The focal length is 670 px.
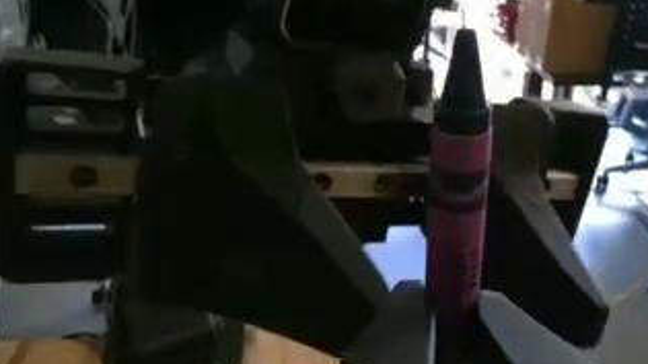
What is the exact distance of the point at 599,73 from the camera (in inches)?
82.37

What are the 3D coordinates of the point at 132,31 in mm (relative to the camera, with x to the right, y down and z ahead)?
(-76, -61, 285)

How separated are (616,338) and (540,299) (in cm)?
222.5

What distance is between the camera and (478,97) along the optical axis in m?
0.085

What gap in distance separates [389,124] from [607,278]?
2.498m

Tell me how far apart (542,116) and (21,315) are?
223.5 centimetres

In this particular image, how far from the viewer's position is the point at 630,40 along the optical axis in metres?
2.020

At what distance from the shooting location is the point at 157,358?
526 millimetres

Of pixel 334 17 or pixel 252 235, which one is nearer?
pixel 252 235

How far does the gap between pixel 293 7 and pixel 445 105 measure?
11.2 cm

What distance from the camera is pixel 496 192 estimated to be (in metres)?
0.164

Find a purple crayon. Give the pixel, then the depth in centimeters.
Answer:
[451, 245], 9.2 centimeters

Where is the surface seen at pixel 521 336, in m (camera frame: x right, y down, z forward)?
(0.025, 0.020, 0.083)

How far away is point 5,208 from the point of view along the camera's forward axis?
0.169m

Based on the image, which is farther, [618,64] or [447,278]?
[618,64]

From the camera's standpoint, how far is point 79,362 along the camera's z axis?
70.3 centimetres

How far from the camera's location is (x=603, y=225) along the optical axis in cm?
282.5

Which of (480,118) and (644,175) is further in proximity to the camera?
(644,175)
